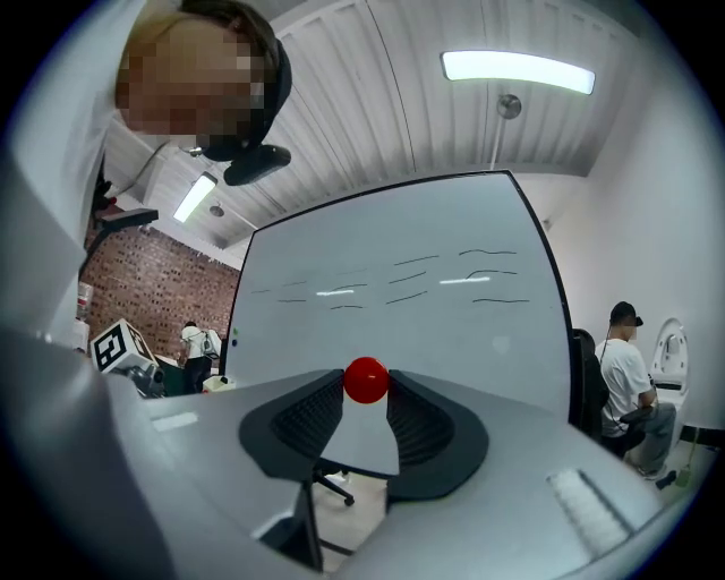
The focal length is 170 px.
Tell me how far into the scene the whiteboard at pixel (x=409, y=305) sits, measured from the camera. 43.9 cm
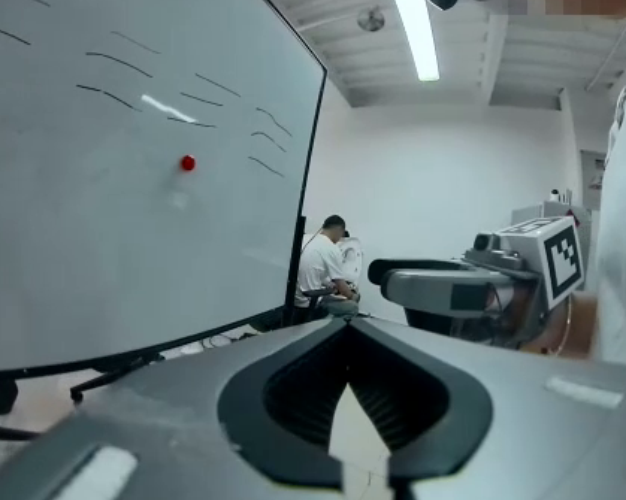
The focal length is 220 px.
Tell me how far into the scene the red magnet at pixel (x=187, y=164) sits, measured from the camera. 41.8 cm
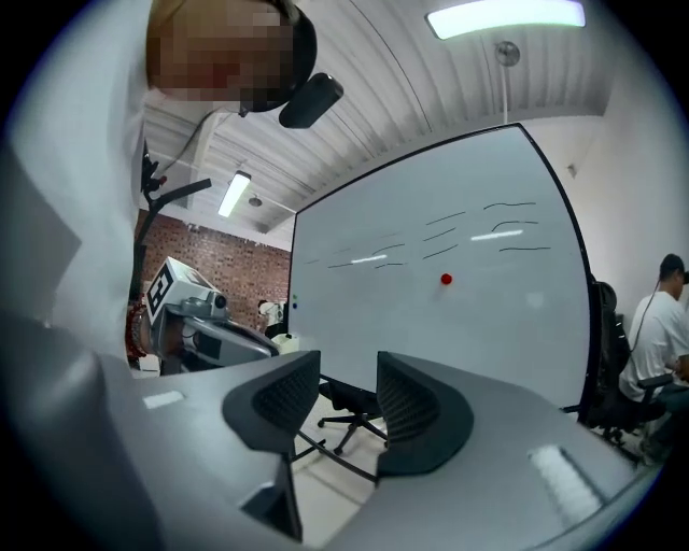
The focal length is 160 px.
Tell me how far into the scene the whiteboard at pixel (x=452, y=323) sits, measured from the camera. 39.9 cm
